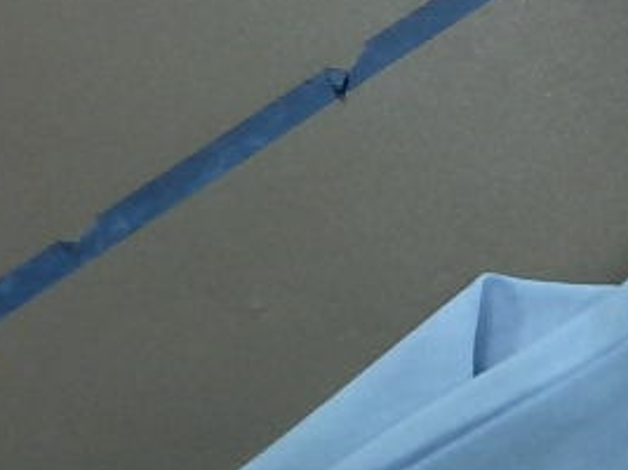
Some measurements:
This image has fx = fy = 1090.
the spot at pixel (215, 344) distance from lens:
256 mm
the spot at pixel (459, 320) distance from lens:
239 mm
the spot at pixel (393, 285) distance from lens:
248 mm
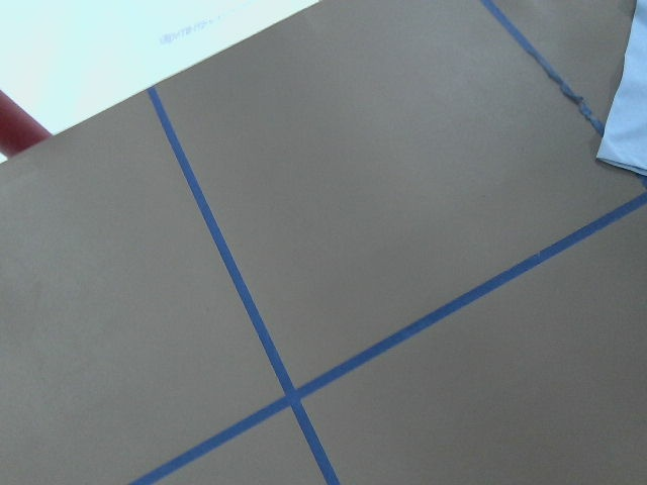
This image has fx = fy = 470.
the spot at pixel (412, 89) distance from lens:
527 mm
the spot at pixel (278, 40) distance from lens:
572 mm
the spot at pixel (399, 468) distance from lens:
401 mm
